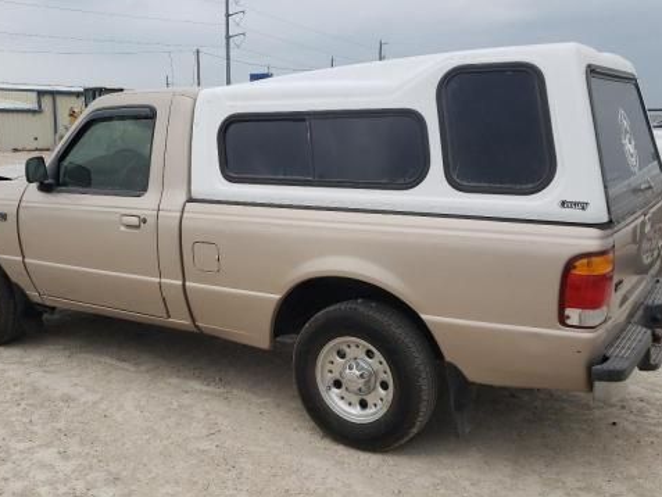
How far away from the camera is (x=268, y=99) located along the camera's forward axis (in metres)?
4.05

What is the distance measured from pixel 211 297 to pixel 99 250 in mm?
937

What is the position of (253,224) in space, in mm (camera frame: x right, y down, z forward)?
(-428, -133, 3974)

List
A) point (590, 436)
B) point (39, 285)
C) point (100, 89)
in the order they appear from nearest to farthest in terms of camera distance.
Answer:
1. point (590, 436)
2. point (39, 285)
3. point (100, 89)

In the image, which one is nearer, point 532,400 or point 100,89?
point 532,400

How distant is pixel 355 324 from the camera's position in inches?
145

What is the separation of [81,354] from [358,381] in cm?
255

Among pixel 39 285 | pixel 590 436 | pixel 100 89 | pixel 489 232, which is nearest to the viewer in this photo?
pixel 489 232

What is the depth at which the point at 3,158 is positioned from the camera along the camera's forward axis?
104 feet

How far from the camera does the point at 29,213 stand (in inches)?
195

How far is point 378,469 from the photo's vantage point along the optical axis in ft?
12.1

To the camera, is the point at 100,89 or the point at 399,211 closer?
the point at 399,211

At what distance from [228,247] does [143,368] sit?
151 cm

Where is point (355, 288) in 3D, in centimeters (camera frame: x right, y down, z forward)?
(13, 21, 393)

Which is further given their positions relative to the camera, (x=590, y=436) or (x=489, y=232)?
(x=590, y=436)

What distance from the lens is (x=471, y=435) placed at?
4114mm

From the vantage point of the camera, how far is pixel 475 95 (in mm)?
3403

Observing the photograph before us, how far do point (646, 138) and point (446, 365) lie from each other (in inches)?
80.0

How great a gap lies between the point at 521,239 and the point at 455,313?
473 mm

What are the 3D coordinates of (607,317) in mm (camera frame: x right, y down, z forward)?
(1227, 308, 3286)

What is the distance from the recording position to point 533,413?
14.6 ft

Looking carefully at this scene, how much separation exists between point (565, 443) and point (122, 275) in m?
2.83

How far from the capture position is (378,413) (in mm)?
3758
